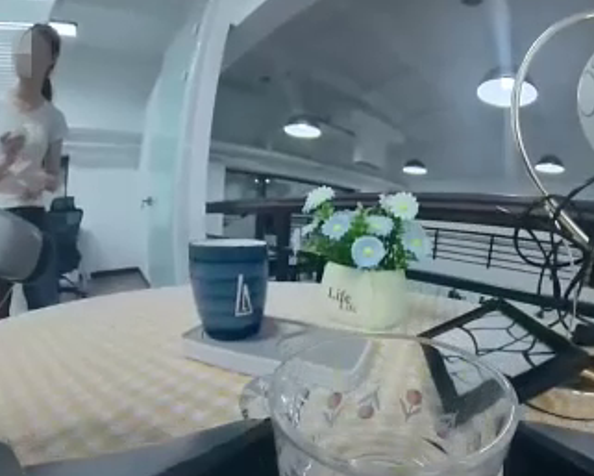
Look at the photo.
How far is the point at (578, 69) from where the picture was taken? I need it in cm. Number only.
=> 194.3
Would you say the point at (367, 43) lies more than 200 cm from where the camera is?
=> yes
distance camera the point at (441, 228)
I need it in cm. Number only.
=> 564.6
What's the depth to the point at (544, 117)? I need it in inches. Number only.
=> 118.1
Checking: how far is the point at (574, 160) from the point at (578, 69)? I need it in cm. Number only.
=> 210.4
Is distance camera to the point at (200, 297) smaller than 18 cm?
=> no
